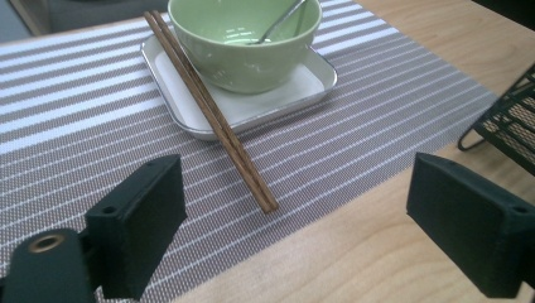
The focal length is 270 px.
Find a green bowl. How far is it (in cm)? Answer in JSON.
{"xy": [216, 24], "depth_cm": 26.2}
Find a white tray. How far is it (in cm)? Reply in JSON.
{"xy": [247, 110], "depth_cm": 23.7}
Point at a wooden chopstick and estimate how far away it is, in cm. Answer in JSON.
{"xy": [240, 158], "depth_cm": 18.5}
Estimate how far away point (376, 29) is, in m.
0.339
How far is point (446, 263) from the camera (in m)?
0.171
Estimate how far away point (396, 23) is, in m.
0.354
